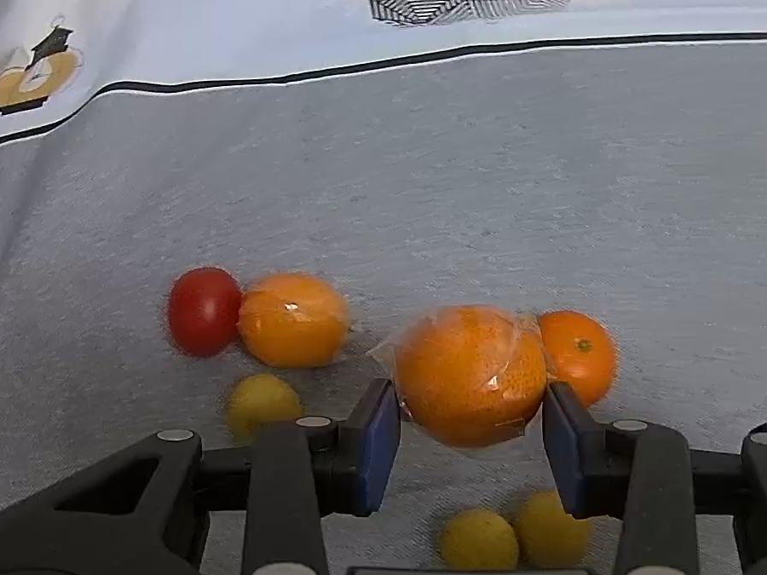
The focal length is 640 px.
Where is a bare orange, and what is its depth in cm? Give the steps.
Location: (295, 320)
Opposite edges: (238, 320), (348, 320)
Span in the image = 348 - 238 = 110 px
Physical span ≈ 4.0 cm
Distance = focal length · physical span / span in the image = 640 · 4.0 / 110 = 23.3 cm
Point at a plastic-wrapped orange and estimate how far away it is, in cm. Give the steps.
Location: (470, 374)
Opposite edges: (396, 383), (545, 369)
Span in the image = √((545 - 396)² + (383 - 369)²) = 150 px
Physical span ≈ 3.5 cm
Distance = focal length · physical span / span in the image = 640 · 3.5 / 150 = 14.9 cm
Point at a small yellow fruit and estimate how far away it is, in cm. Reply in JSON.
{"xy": [475, 539], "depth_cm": 19.4}
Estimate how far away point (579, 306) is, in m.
0.263
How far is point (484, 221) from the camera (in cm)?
27.7
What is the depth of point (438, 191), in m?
0.281
